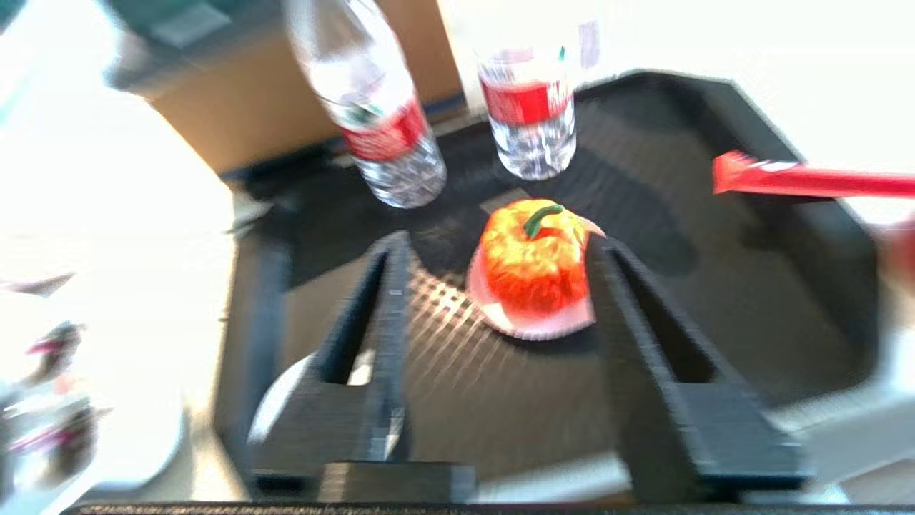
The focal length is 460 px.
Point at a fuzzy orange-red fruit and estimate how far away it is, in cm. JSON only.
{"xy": [532, 262], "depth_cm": 29.8}
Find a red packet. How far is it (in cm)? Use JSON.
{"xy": [808, 182], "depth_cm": 28.5}
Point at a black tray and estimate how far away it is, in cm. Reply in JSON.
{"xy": [750, 285], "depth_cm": 30.9}
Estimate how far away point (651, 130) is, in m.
0.402
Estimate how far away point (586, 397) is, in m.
0.295
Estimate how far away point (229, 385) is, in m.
0.337
